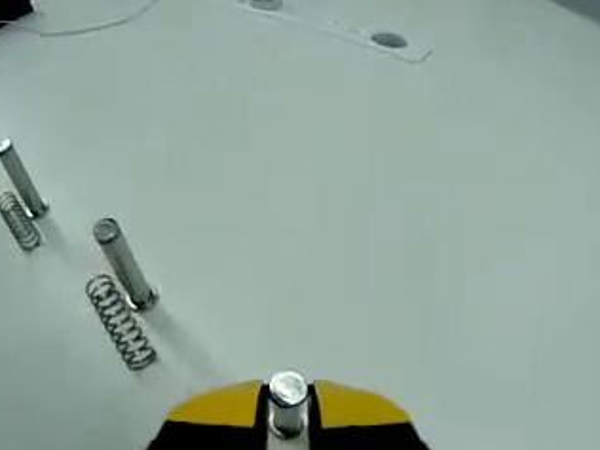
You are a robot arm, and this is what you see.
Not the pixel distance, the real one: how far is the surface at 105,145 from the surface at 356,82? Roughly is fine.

They're about 0.22 m apart.

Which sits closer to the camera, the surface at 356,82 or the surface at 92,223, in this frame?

The closer one is the surface at 92,223.

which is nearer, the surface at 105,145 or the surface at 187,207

The nearer one is the surface at 187,207.

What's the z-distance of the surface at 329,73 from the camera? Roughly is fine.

I'd say 0.35 m.

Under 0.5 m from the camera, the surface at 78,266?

yes

